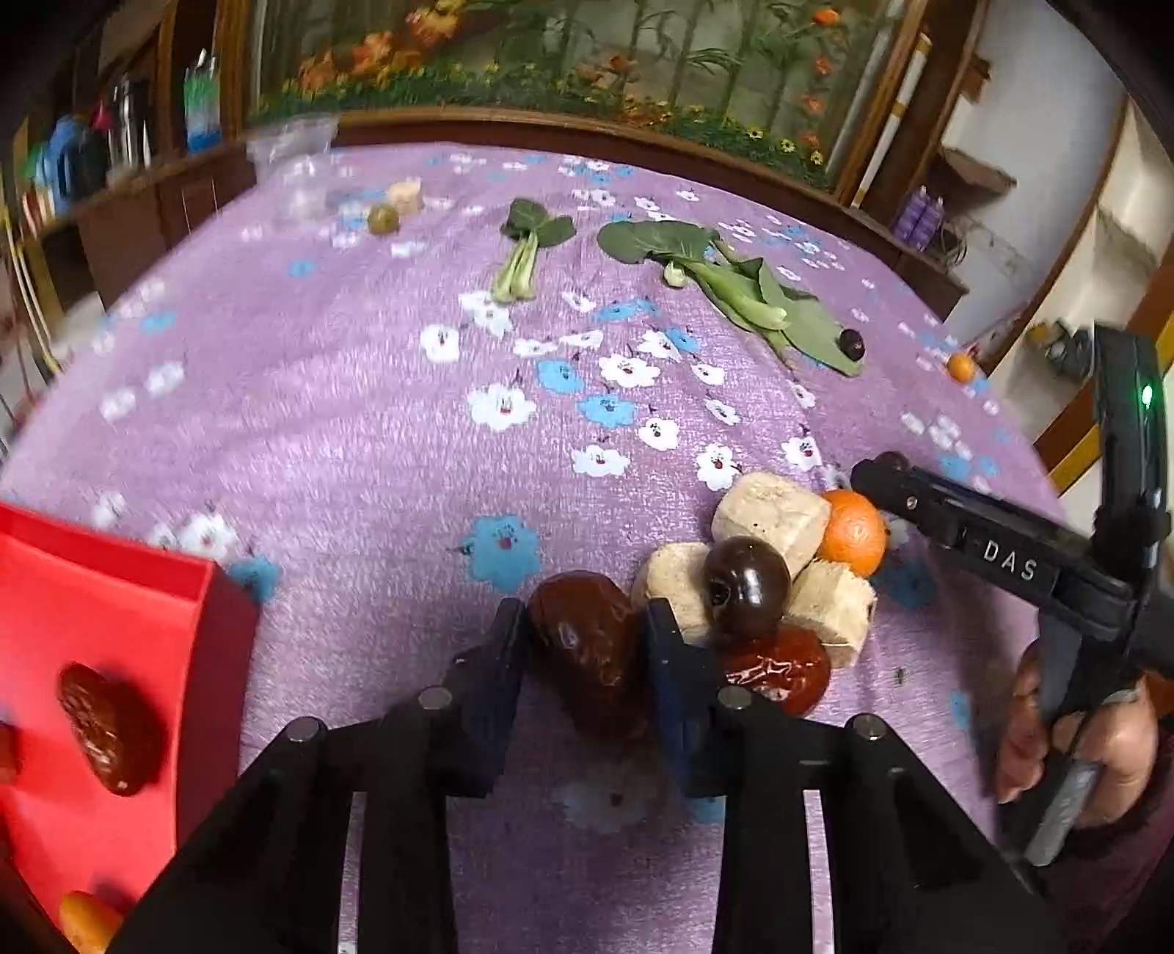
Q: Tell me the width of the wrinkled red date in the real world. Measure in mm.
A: 24 mm
